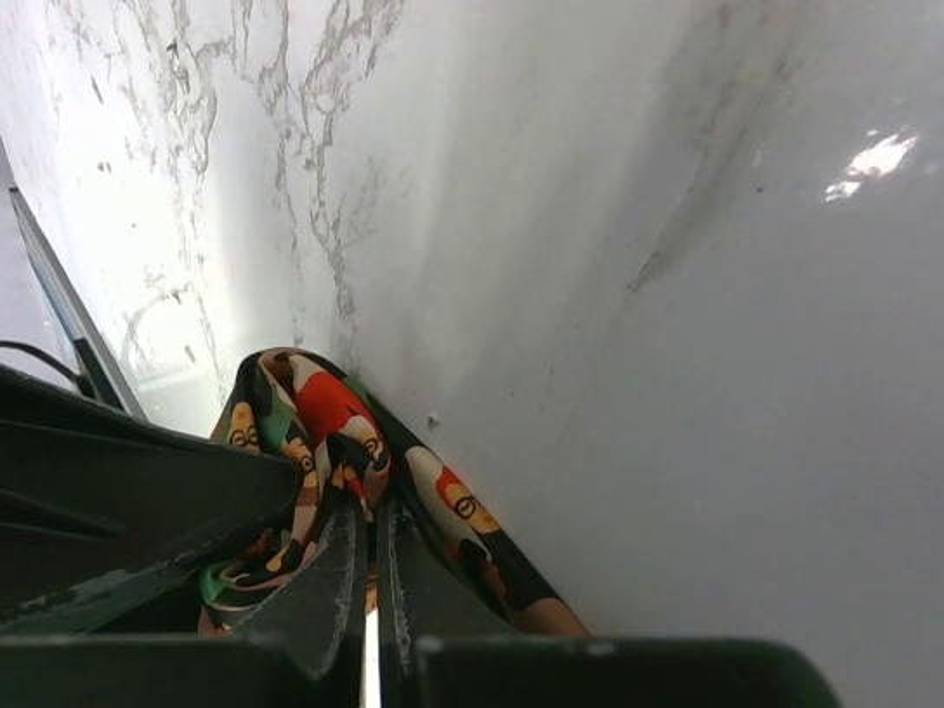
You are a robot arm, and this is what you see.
Only counting the approach direction, the fabric at pixel <297, 408> is forward of the fingertip plane by 1.9cm.
Relative to the end effector, the fabric at pixel <297, 408> falls on the left.
